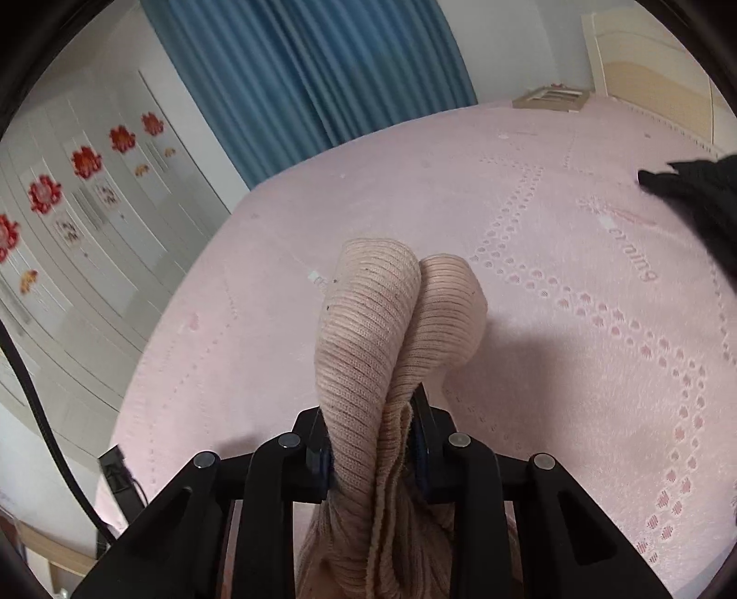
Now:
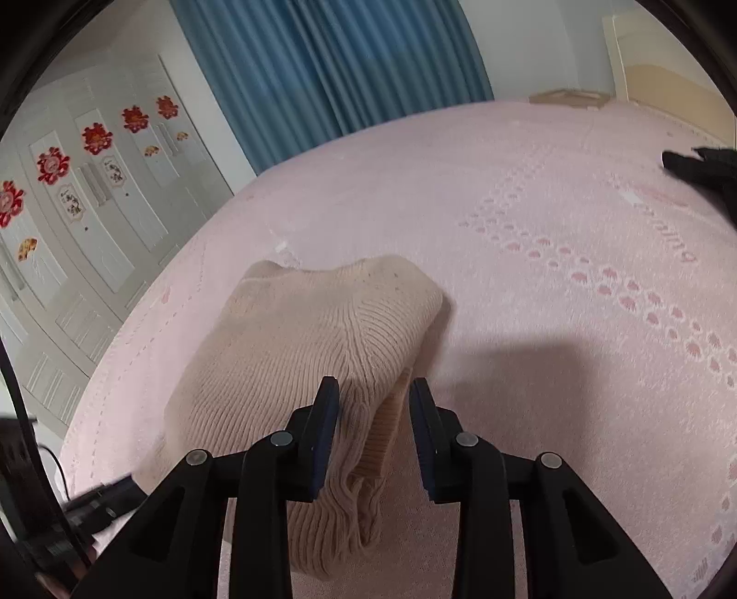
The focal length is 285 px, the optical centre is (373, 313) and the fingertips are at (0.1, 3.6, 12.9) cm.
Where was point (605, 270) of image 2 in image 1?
[582, 295]
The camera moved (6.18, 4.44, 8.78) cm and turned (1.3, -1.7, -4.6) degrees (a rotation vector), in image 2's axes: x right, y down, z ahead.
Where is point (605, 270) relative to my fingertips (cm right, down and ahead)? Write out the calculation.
In image 1: (582, 295)
Lens distortion: too large to triangulate
Depth ≈ 19.1 cm
Right of the camera ≈ 20.9 cm
Down from the camera ≈ -3.9 cm
Offset = (right, down, depth) − fingertips = (20.9, -3.9, 19.1) − (0.1, 3.6, 12.9) = (20.8, -7.5, 6.2) cm
If I closed now, would that point be between the fingertips? no
